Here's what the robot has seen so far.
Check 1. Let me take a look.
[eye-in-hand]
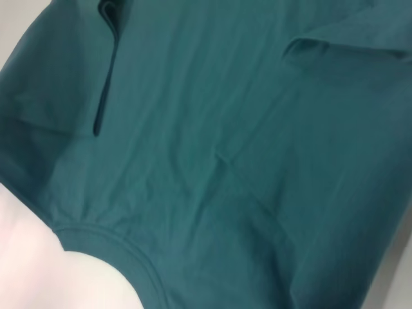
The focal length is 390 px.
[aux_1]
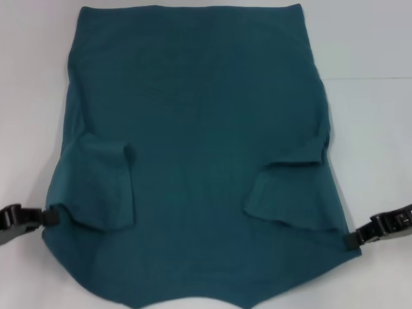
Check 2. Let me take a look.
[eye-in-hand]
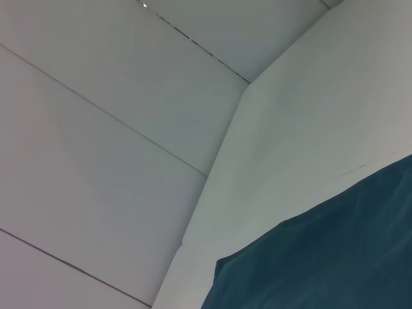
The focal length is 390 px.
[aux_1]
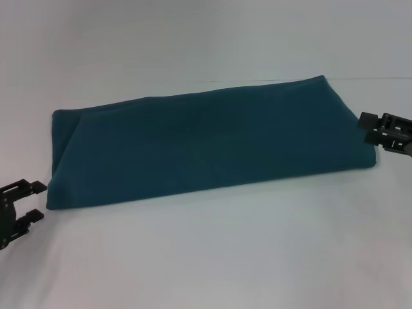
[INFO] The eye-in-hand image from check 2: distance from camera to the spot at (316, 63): 0.840 m
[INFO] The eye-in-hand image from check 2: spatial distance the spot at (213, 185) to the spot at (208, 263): 0.285 m
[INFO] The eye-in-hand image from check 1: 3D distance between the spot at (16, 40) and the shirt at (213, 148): 0.441 m
